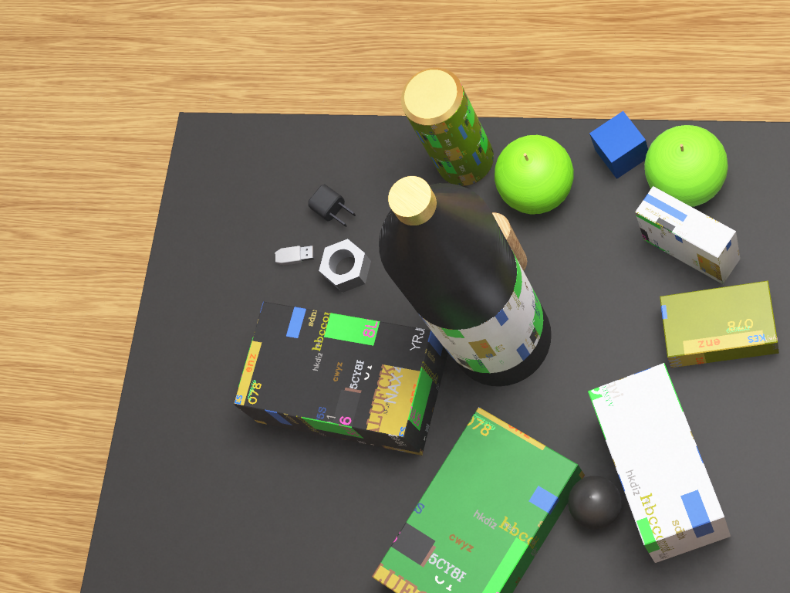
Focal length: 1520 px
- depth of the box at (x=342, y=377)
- 1.3 m
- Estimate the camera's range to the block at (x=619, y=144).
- 1.3 m
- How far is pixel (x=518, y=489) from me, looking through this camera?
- 1.2 m
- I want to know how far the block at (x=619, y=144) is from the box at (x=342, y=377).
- 0.3 m
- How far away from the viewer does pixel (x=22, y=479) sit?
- 2.2 m
